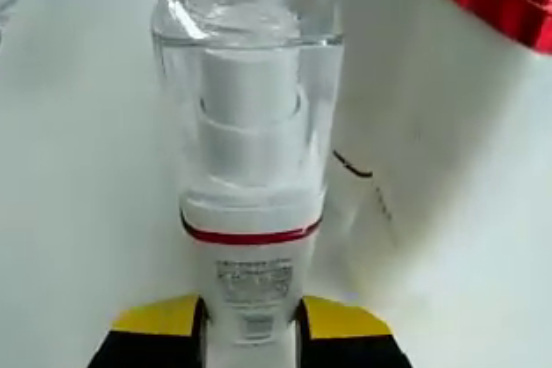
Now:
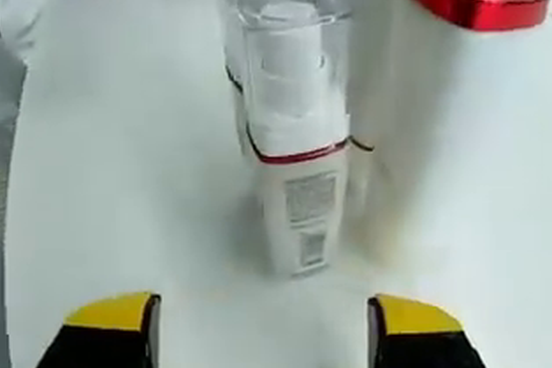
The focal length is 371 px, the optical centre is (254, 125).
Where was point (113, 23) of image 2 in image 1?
[96, 4]
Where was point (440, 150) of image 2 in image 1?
[460, 185]
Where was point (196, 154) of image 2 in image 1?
[165, 154]
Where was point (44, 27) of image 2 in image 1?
[27, 0]
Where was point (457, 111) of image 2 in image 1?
[491, 141]
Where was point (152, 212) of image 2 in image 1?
[110, 214]
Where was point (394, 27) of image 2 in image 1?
[421, 31]
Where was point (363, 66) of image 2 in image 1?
[370, 74]
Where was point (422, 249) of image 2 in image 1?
[410, 285]
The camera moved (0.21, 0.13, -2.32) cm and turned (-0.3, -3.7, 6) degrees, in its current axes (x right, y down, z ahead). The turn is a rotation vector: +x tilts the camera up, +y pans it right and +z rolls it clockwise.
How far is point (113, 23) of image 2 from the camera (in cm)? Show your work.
In image 1: (96, 4)
Lens distortion: too large to triangulate
Estimated depth: about 39.8 cm
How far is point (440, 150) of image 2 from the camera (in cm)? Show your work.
In image 1: (460, 185)
Lens distortion: too large to triangulate
Estimated depth: about 10.2 cm
